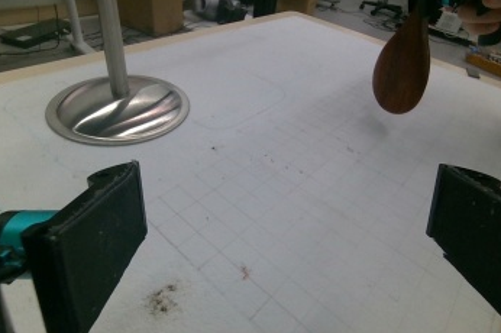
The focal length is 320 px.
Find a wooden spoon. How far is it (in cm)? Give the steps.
Pixel: (400, 76)
Endpoints: (386, 110), (424, 16)
Apparent span = sqrt((424 - 386)^2 + (110 - 16)^2) = 101 px
Actual span: about 10.2 cm
Depth = focal length * actual span / apparent span = 320 * 10.2 / 101 = 32.3 cm
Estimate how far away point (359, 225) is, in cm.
26.3
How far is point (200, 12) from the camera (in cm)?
241.2
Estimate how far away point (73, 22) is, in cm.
176.9
